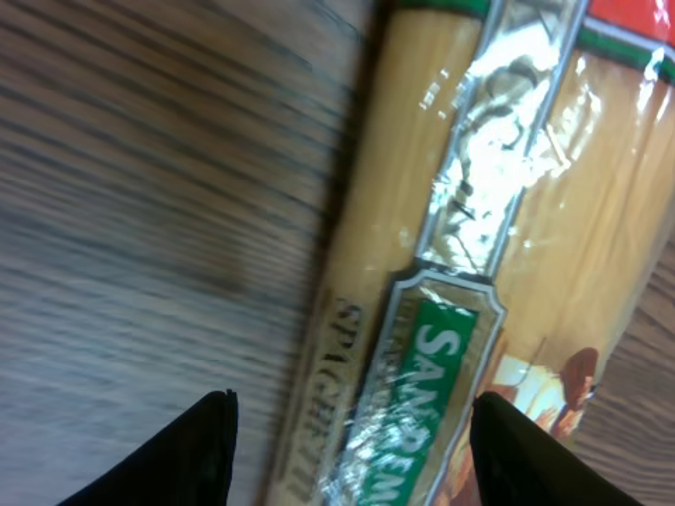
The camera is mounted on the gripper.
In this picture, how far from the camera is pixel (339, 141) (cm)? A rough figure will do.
approximately 11 cm
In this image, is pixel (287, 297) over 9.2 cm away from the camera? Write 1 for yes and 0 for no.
1
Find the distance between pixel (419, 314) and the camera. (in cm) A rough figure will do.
approximately 10 cm
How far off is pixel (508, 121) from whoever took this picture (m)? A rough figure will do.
approximately 0.09 m
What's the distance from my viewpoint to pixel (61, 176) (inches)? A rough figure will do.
approximately 4 in
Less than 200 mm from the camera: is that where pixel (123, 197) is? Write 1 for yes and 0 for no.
1
